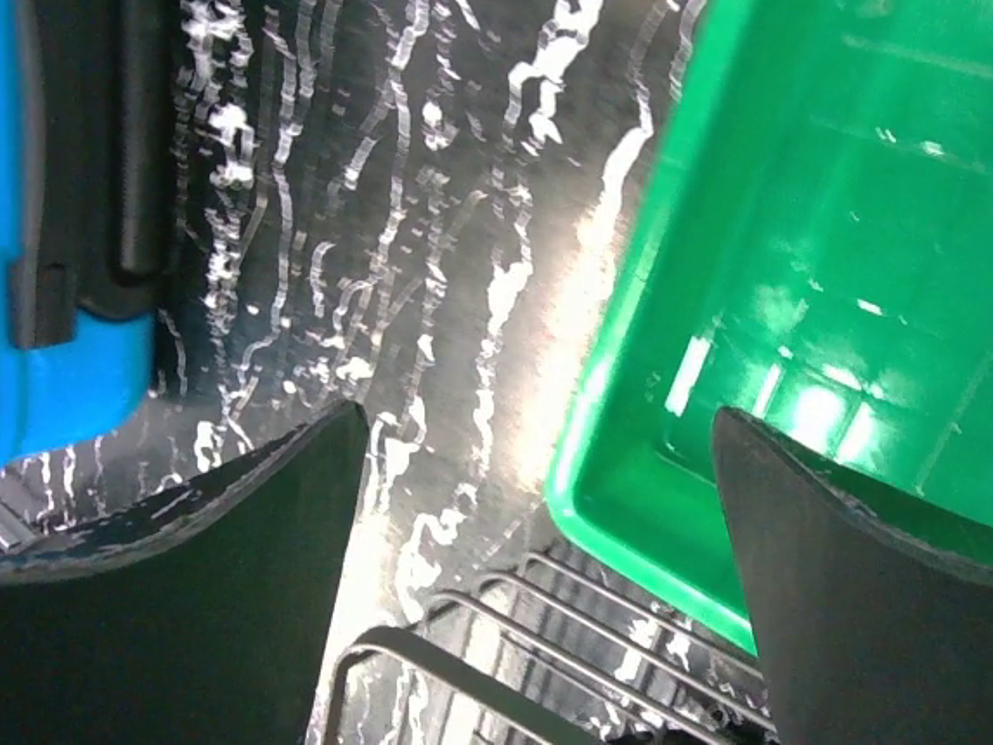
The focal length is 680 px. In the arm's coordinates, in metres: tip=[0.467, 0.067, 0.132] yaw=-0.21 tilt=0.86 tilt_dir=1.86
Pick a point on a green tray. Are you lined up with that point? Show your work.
Green tray: pixel (856, 269)
Going straight down, the gripper lands at: (685, 350)
Offset right in the picture: about 0.054 m
Offset up in the picture: about 0.030 m
Picture right, in the arm's axes = (cos(yaw), sin(yaw)) = (cos(-0.21), sin(-0.21)) = (0.978, -0.208)
Picture up, in the arm's axes = (-sin(yaw), cos(yaw)) = (0.208, 0.978)
Move = offset right * picture right + offset up * picture up = 0.054 * (0.978, -0.208) + 0.030 * (0.208, 0.978) = (0.059, 0.018) m
Target = tip + move = (0.467, 0.067) + (0.059, 0.018) = (0.526, 0.085) m
Length of the move = sqrt(0.059^2 + 0.018^2) = 0.062 m
Lined up (within 0.02 m)? 0.062 >= 0.02, so no
